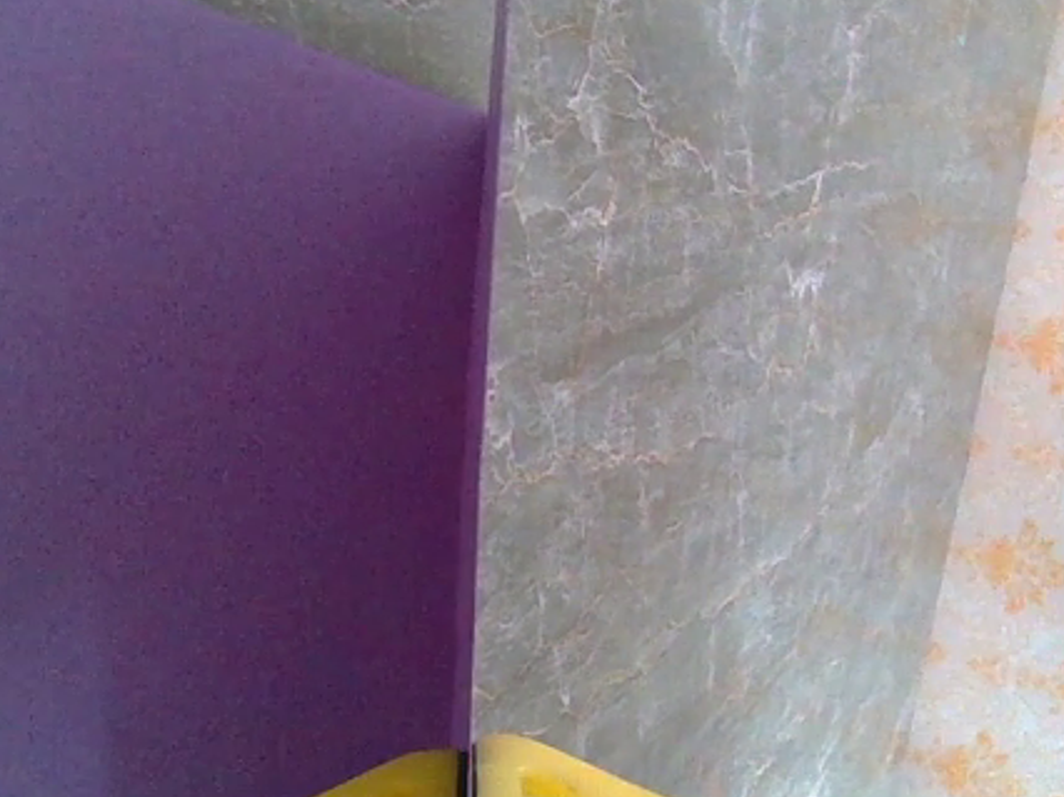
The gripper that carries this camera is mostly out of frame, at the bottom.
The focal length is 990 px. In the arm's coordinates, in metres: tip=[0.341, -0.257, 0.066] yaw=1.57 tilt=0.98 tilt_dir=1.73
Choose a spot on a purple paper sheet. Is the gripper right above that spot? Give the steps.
Purple paper sheet: pixel (141, 505)
Spot straight below the gripper: (179, 654)
Gap right in the picture ≈ -0.001 m
Gap up in the picture ≈ 0.020 m
Picture right, in the arm's axes = (cos(yaw), sin(yaw)) = (cos(1.57), sin(1.57)) = (0.001, 1.000)
Picture up, in the arm's axes = (-sin(yaw), cos(yaw)) = (-1.000, 0.001)
Move = gap right × picture right + gap up × picture up = -0.001 × (0.001, 1.000) + 0.020 × (-1.000, 0.001) = (-0.020, -0.001) m
New position = tip + move = (0.341, -0.257) + (-0.020, -0.001) = (0.321, -0.258) m
Distance to move = √((-0.020)² + (-0.001)²) = 0.02002 m
Lined up (within 0.02 m)? 0.02002 ≥ 0.02, so no
